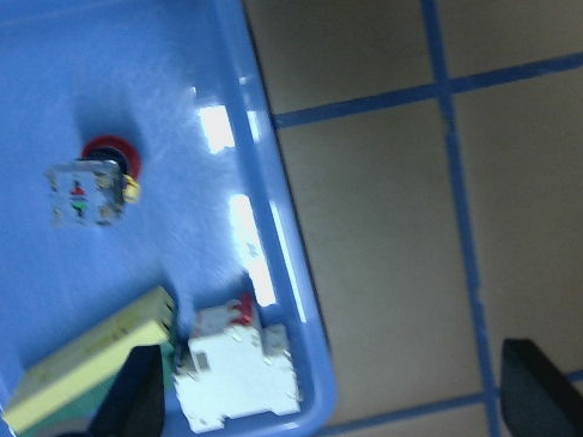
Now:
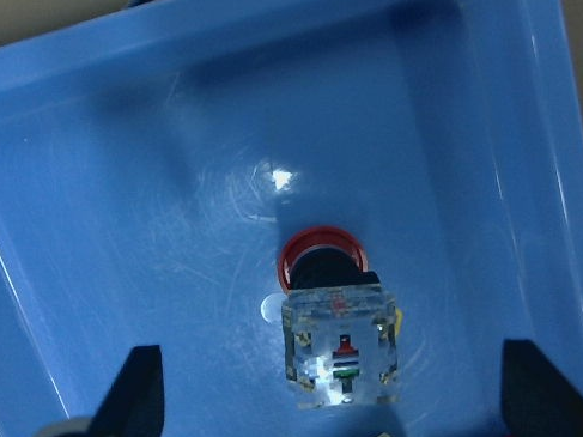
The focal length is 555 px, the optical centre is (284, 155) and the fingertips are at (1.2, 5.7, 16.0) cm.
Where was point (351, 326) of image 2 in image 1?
[80, 176]
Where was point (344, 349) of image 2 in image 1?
[76, 189]
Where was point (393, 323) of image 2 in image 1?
[116, 182]
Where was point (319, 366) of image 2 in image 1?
[62, 200]
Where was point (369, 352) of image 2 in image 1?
[91, 193]
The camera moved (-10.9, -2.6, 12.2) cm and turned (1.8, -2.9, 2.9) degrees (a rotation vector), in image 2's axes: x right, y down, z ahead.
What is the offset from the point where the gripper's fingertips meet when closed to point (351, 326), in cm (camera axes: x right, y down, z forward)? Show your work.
Match in image 1: (80, 176)
Lens distortion: small
Corrected for the turn = (80, 176) rotated by (-1.8, 2.9, -2.9) degrees = (113, 202)
Parallax in x = 113 - 351 = -238 px
Pixels from centre = 113 - 284 = -171 px
Depth = (focal length * move right - pixels from centre * move ahead) / parallax = (555 * (-10.9) - (-171) * 12.2) / (-238) = (-6049.5 - (-2086.2)) / (-238) = -3963.3 / (-238) = 16.7 cm
Right of the camera = (x - centre x) * depth / focal length = (351 - 284) * 16.7 / 555 = 2.0 cm
Down from the camera = (y - centre y) * depth / focal length = (326 - 155) * 16.7 / 555 = 5.1 cm
Offset = (right, down, depth) - fingertips = (2.0, 5.1, 16.7) - (1.2, 5.7, 16.0) = (0.8, -0.6, 0.7) cm
Is that point where the fingertips would close? maybe
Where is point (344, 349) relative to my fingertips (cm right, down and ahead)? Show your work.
Match in image 1: (76, 189)
Lens distortion: small
Corrected for the turn = (76, 189) rotated by (-1.8, 2.9, -2.9) degrees = (109, 215)
Parallax in x = 109 - 344 = -235 px
Pixels from centre = 109 - 284 = -175 px
Depth = (focal length * move right - pixels from centre * move ahead) / parallax = (555 * (-10.9) - (-175) * 12.2) / (-235) = (-6049.5 - (-2135)) / (-235) = -3914.5 / (-235) = 16.7 cm
Right of the camera = (x - centre x) * depth / focal length = (344 - 284) * 16.7 / 555 = 1.8 cm
Down from the camera = (y - centre y) * depth / focal length = (349 - 155) * 16.7 / 555 = 5.8 cm
Offset = (right, down, depth) - fingertips = (1.8, 5.8, 16.7) - (1.2, 5.7, 16.0) = (0.6, 0.1, 0.7) cm
Is that point where the fingertips would close? maybe
